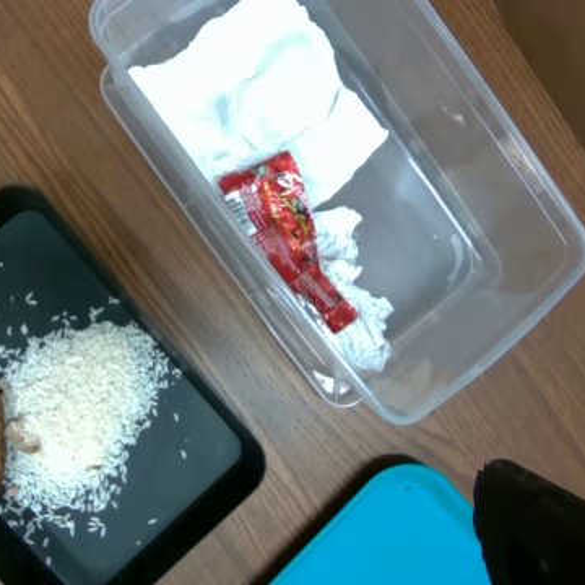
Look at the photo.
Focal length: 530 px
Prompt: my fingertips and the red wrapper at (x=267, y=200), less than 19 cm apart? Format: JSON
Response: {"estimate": false}

